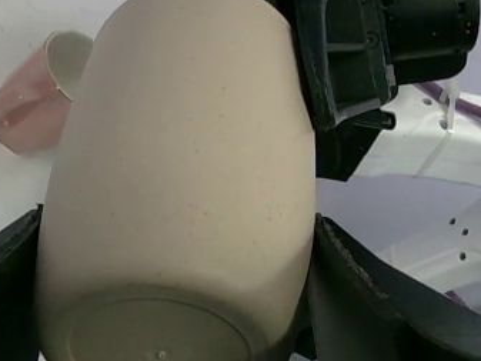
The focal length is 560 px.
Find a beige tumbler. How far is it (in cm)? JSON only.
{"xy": [180, 213], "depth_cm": 10.6}
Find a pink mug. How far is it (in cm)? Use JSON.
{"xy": [27, 112], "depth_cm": 47.0}
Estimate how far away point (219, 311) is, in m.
0.106
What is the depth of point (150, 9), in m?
0.154
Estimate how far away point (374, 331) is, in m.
0.087
